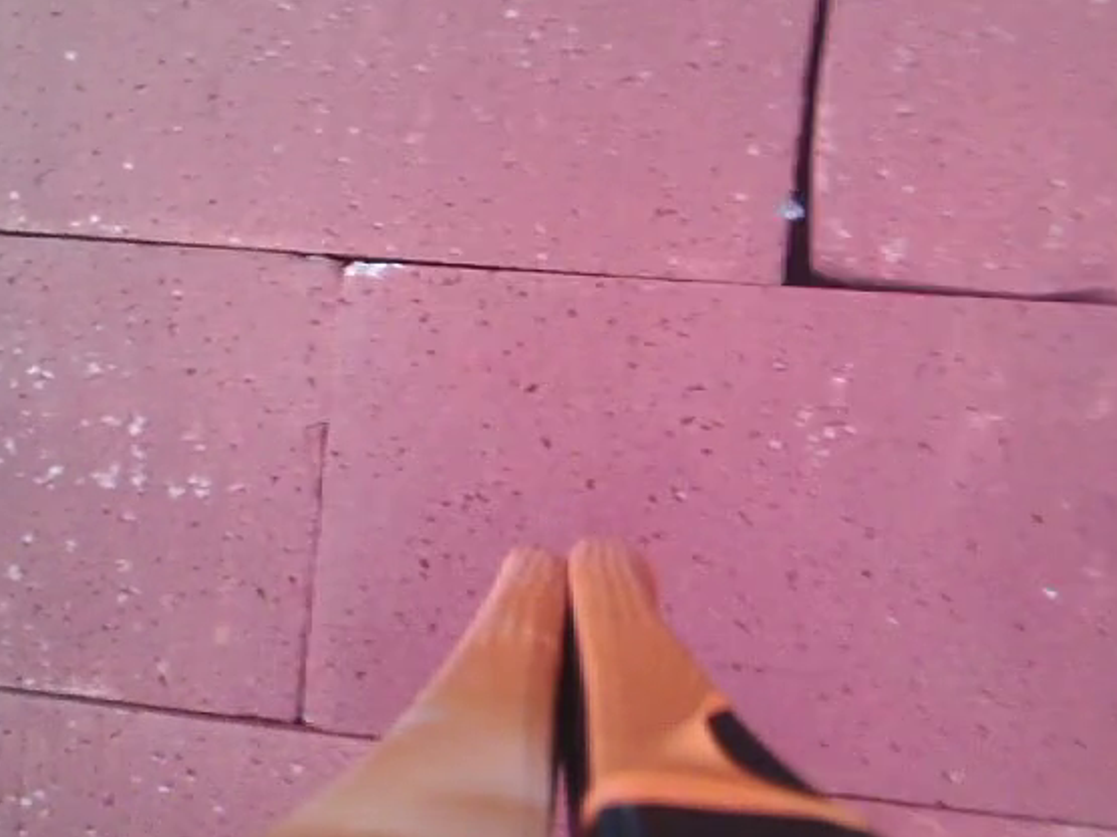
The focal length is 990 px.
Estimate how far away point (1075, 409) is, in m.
0.225
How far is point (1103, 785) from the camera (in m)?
0.225
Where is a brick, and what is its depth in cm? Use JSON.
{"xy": [129, 393], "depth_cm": 25.9}
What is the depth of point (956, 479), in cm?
22.9
